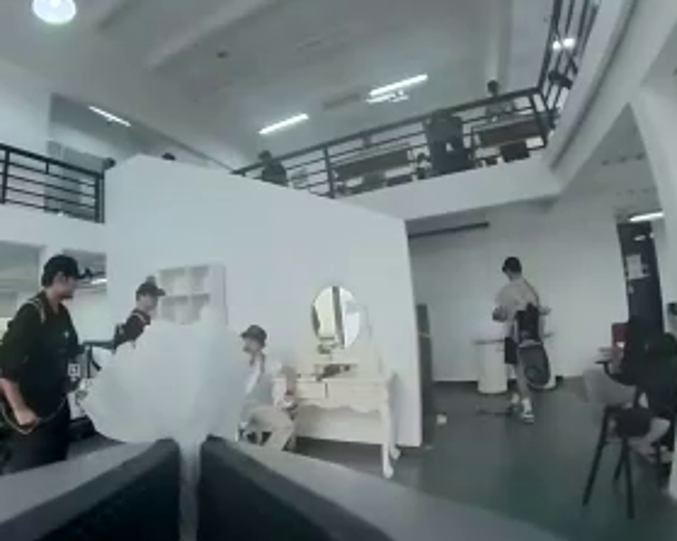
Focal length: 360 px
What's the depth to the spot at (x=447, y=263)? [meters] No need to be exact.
5.43 meters

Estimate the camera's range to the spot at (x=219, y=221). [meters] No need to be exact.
3.75 meters

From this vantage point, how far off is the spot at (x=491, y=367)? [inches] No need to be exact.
198 inches

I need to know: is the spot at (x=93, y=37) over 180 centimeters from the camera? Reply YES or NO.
YES

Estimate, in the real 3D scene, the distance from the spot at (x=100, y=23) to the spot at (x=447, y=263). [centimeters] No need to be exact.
635 centimeters

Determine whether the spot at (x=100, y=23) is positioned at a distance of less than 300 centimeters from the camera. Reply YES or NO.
NO

